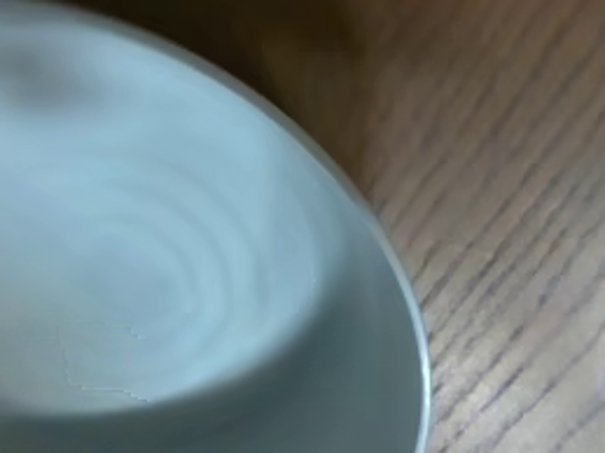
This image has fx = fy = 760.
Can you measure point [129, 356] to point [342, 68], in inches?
3.0
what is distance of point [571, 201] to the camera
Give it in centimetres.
15.2
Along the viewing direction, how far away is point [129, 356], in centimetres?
17.0
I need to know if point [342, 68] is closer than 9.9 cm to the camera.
No.
